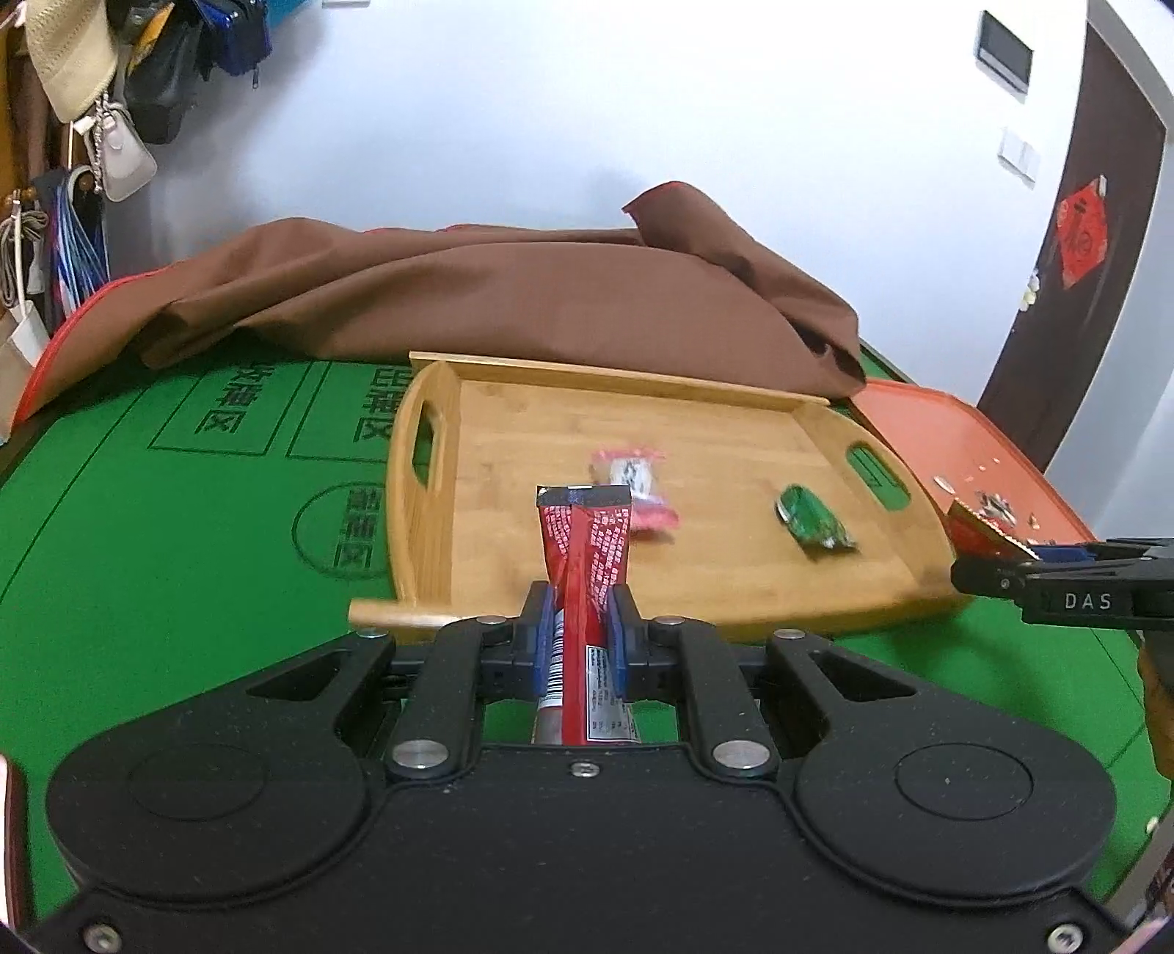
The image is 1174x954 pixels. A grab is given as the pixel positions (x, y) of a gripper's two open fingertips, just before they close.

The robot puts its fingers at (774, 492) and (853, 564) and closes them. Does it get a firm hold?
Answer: Yes

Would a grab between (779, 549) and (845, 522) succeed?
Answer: Yes

